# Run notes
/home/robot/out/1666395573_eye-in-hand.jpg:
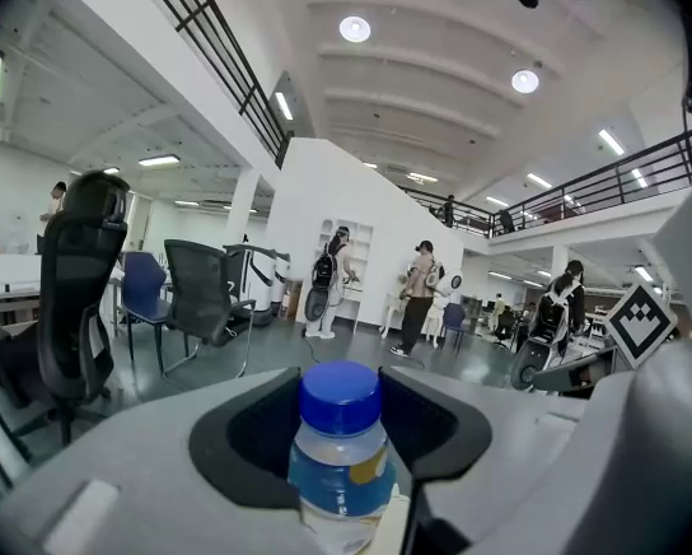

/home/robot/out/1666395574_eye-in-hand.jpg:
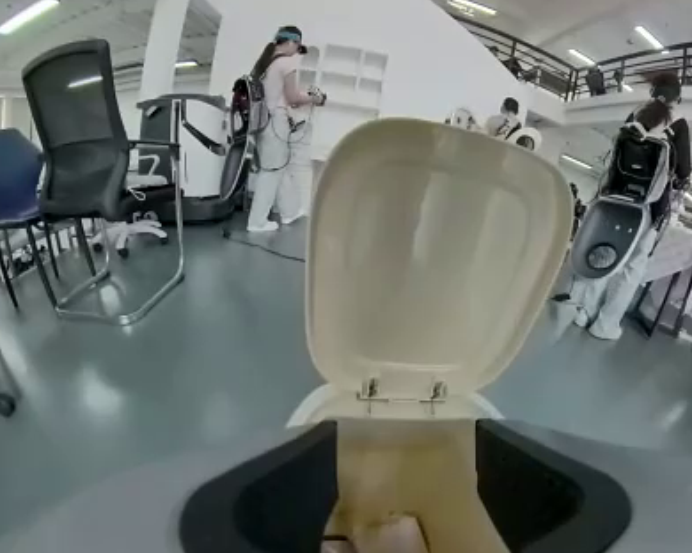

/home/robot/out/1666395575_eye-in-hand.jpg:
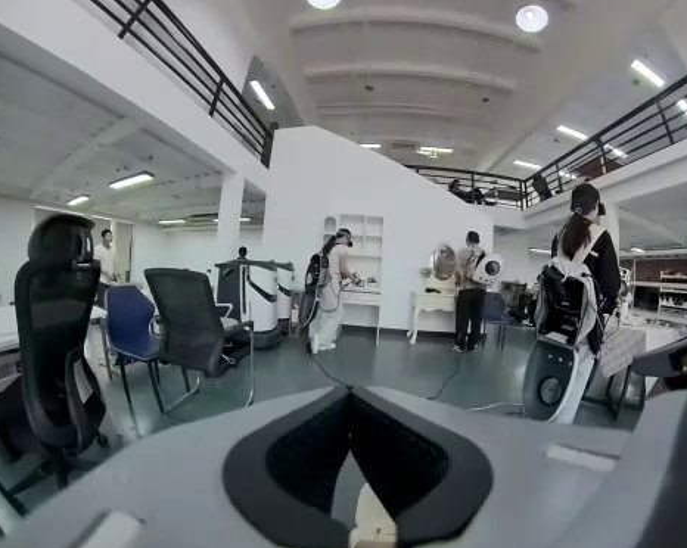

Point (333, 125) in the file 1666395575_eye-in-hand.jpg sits 7.25 m from the camera.
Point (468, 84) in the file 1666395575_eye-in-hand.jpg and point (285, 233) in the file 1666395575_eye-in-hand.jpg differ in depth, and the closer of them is point (285, 233) in the file 1666395575_eye-in-hand.jpg.
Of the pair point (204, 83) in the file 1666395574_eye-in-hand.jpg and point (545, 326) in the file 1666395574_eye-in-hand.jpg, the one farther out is point (204, 83) in the file 1666395574_eye-in-hand.jpg.
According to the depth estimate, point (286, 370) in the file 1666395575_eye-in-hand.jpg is 2.08 m from the camera.
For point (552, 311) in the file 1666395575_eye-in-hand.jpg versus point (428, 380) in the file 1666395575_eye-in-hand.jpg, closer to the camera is point (552, 311) in the file 1666395575_eye-in-hand.jpg.
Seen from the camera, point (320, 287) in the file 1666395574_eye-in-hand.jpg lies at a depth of 0.20 m.
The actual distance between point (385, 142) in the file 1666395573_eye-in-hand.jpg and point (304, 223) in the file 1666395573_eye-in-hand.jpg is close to 5.60 m.
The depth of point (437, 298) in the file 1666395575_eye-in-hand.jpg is 3.15 m.
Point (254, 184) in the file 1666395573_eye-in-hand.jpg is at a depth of 2.94 m.
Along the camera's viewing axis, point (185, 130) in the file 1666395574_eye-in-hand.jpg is 1.94 m out.
